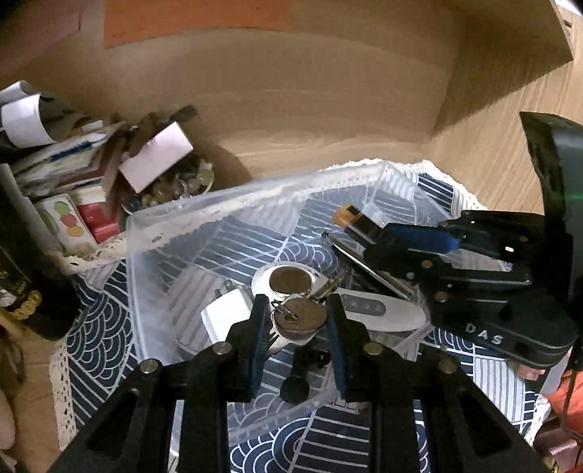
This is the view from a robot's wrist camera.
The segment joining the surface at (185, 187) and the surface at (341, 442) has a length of 256 millimeters.
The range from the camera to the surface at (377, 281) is 213 millimeters.
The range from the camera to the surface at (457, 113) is 328 millimeters.
